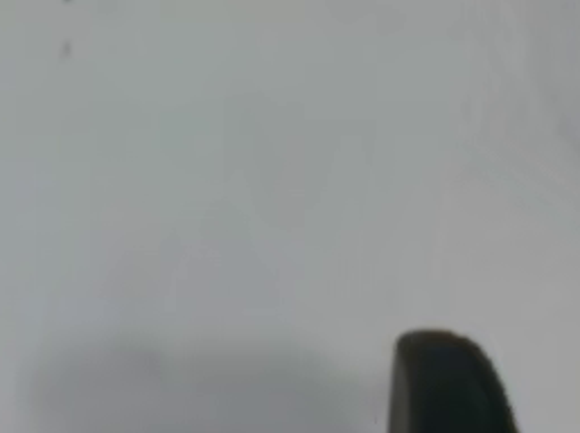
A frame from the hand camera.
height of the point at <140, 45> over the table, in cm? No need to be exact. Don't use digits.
Zero centimetres.
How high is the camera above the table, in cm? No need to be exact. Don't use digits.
Forty-nine centimetres.
